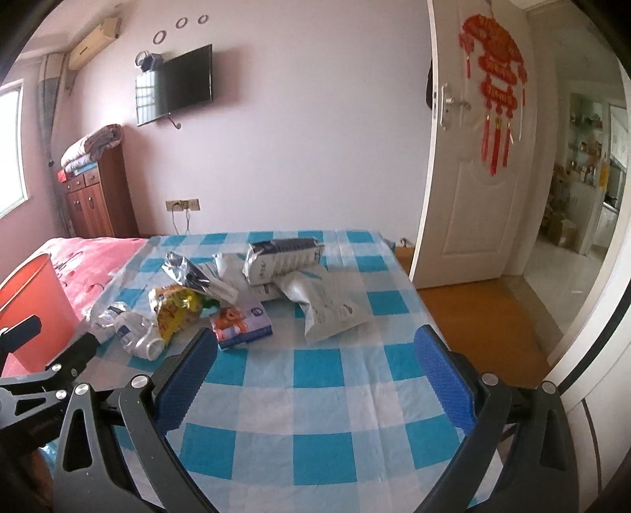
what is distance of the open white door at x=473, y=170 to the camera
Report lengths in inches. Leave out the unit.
36.6
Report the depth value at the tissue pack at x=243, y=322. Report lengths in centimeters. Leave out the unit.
29.9
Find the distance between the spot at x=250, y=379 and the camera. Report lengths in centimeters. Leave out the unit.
25.3
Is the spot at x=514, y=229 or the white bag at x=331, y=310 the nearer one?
white bag at x=331, y=310
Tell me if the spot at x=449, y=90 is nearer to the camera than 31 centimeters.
No.
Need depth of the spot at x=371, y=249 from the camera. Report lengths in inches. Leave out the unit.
20.7
